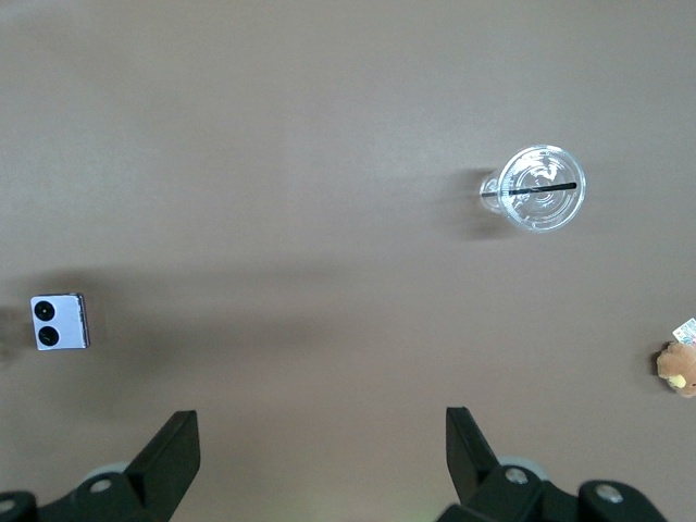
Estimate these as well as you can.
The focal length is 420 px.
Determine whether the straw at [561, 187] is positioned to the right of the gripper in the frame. yep
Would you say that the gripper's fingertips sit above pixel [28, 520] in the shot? yep
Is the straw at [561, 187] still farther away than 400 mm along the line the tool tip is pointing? nope
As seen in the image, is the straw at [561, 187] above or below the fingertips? above
